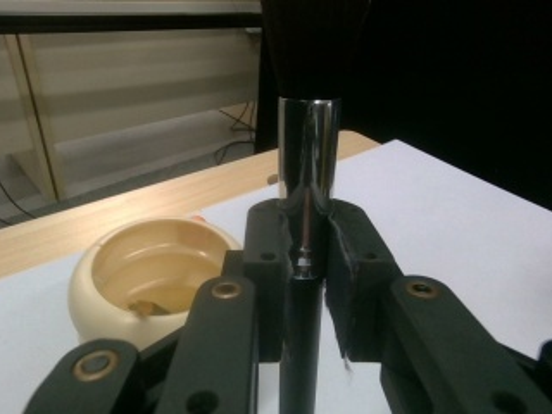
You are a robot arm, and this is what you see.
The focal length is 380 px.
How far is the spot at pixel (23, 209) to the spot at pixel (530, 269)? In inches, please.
The distance is about 61.2 inches.
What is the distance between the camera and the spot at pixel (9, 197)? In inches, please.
That's 52.8 inches.
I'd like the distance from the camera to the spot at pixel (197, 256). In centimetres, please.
That's 25.2 centimetres.
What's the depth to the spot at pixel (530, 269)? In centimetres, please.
40.7 centimetres from the camera.
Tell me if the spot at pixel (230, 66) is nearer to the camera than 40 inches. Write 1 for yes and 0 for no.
0
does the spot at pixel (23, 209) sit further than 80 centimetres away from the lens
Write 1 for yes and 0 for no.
1
